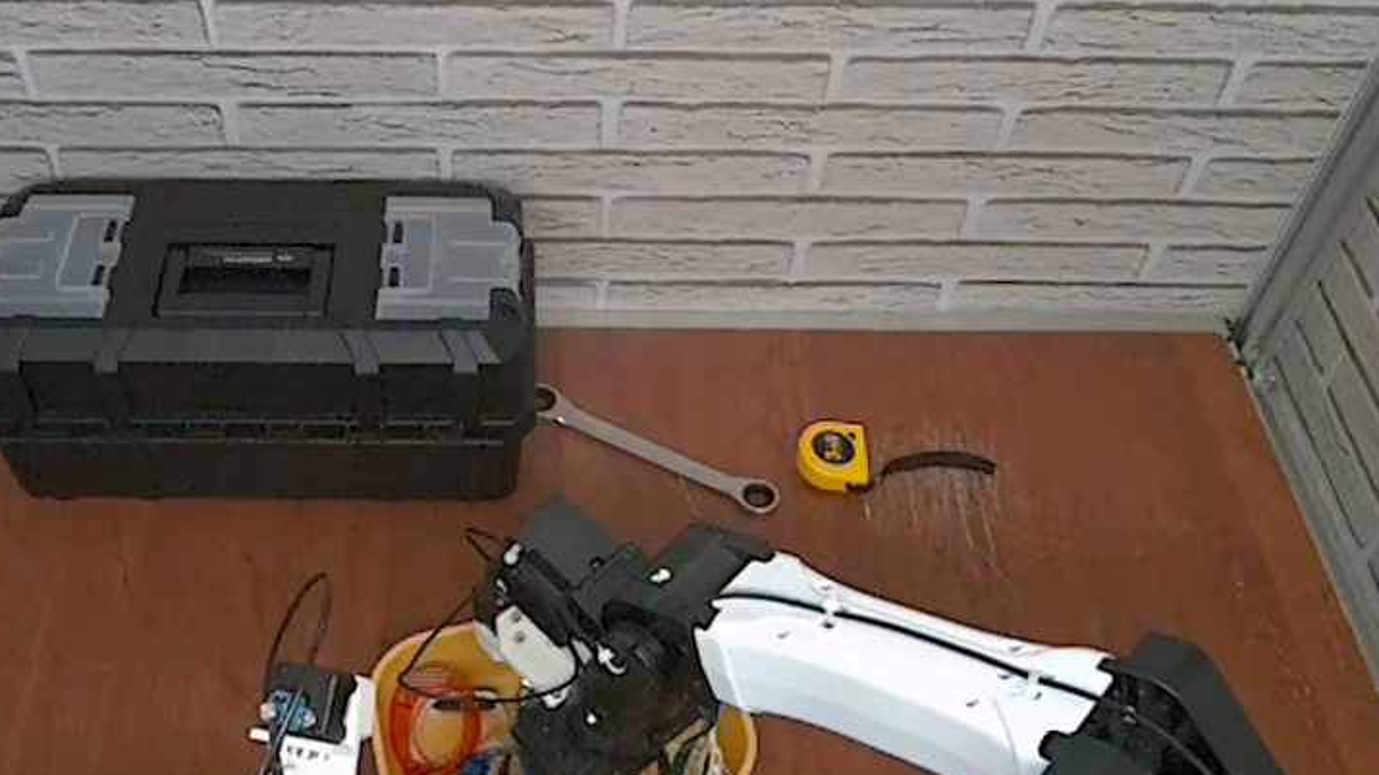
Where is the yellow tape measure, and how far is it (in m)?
(832, 454), 1.109 m
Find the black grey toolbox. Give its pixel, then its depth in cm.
(276, 338), 97.6 cm
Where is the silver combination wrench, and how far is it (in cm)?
(758, 496), 111.0 cm
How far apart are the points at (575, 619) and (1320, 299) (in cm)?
83.5
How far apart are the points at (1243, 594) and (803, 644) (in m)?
0.619
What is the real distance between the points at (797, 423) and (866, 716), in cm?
58.3
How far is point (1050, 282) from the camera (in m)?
1.250
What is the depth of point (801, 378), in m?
1.200
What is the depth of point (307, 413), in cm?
100.8
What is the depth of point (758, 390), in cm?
119.3
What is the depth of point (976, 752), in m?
0.551
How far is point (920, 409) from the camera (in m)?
1.179
